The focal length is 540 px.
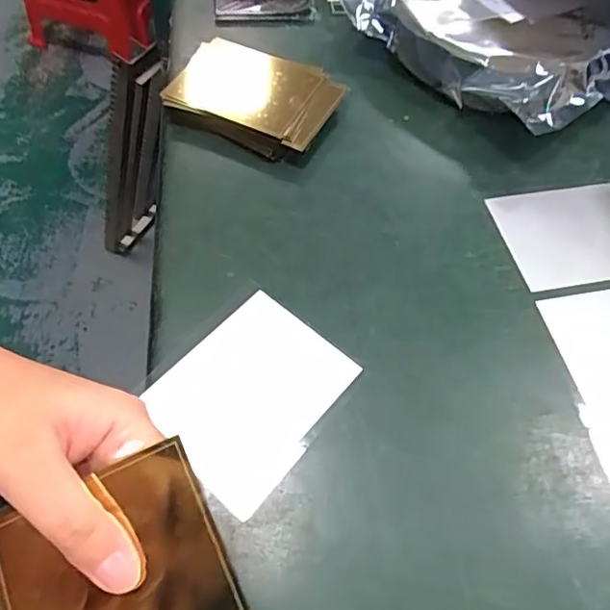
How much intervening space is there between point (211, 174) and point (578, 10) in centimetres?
32.7

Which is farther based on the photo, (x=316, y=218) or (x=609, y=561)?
(x=316, y=218)

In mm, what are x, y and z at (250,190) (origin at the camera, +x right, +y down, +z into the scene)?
(-38, -80, 375)

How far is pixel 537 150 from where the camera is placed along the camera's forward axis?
16.11 inches

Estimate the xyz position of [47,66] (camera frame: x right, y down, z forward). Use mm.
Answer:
(-798, -738, 1677)

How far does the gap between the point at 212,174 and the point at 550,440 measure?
10.68 inches

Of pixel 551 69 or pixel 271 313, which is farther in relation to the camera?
pixel 271 313

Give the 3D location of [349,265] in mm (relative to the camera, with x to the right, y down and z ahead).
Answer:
(28, -25, 344)

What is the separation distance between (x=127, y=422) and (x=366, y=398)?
13.2cm

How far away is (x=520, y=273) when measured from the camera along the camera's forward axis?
34.5 cm

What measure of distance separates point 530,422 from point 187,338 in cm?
19.5

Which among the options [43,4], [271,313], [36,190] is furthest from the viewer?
[43,4]

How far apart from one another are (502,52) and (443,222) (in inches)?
6.13

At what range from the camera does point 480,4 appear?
433mm

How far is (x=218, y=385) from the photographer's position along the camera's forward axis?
576 mm

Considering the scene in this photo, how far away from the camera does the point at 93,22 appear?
1.55m

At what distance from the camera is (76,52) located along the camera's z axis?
1.63 m

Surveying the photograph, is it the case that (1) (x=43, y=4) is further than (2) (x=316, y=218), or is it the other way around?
(1) (x=43, y=4)

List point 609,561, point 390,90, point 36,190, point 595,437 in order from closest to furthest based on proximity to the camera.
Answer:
1. point 609,561
2. point 595,437
3. point 390,90
4. point 36,190

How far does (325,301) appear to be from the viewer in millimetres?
330

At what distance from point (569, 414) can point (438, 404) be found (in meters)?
0.07

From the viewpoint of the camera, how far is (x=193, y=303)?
322mm

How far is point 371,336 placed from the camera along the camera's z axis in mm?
319
